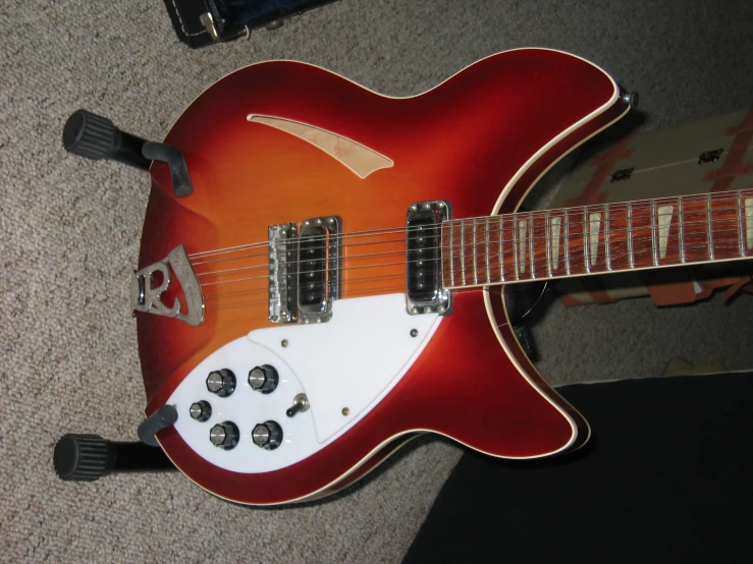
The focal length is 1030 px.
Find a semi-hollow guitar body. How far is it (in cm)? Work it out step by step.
Position in the image: (355, 257)
Endpoints: (179, 468), (534, 49)
Span in pixels = √((534 - 179)² + (468 - 49)²) = 549 px
Physical span ≈ 46.9 cm
Distance from the camera = focal length × physical span / span in pixels = 1030 × 46.9 / 549 = 88.0 cm
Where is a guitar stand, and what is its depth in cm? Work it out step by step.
Position in the image: (93, 446)
Endpoints: (114, 470), (123, 131)
Span in pixels = √((123 - 114)² + (470 - 131)²) = 339 px
Physical span ≈ 30.7 cm
Distance from the camera = focal length × physical span / span in pixels = 1030 × 30.7 / 339 = 93.3 cm
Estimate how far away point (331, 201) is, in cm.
89.3
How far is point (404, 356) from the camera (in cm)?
85.2
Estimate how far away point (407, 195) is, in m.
0.869
